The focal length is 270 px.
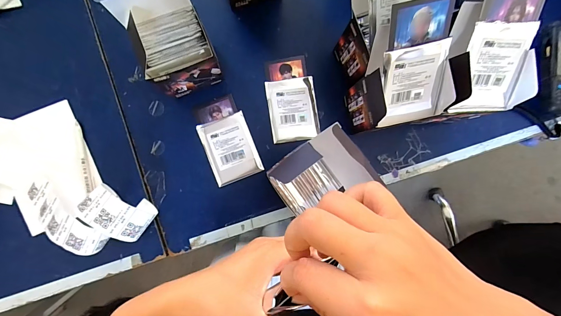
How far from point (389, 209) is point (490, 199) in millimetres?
1455

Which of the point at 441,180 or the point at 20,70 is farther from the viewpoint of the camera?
the point at 441,180

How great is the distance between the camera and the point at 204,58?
14.05 inches

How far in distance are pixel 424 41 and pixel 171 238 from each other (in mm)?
454

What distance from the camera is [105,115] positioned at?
0.445 meters

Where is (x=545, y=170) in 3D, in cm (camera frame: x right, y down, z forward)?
(126.9, 6.1, 130.7)

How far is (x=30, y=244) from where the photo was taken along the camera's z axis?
0.432m

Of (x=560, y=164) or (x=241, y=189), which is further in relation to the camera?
(x=560, y=164)

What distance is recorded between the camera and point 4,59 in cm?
44.7

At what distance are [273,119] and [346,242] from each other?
34.6cm

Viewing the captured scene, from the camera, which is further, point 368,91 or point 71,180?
point 71,180

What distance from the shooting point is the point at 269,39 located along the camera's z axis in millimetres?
468

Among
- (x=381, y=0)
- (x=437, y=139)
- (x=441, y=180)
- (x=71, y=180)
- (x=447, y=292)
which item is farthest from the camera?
(x=441, y=180)

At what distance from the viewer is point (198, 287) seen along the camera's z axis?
19.0cm

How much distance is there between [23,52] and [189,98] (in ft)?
0.915

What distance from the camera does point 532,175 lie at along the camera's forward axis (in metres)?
1.304

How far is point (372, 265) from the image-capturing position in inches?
5.02

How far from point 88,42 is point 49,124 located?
14.6 cm

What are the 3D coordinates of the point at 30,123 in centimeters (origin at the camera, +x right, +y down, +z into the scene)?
(-39.4, -5.5, 42.9)

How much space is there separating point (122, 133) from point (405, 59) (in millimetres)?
426

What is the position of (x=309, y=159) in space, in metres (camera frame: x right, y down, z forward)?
(0.035, 0.002, 0.328)

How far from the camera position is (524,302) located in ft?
0.478

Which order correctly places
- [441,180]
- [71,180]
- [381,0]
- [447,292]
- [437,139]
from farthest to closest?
[441,180]
[437,139]
[71,180]
[381,0]
[447,292]
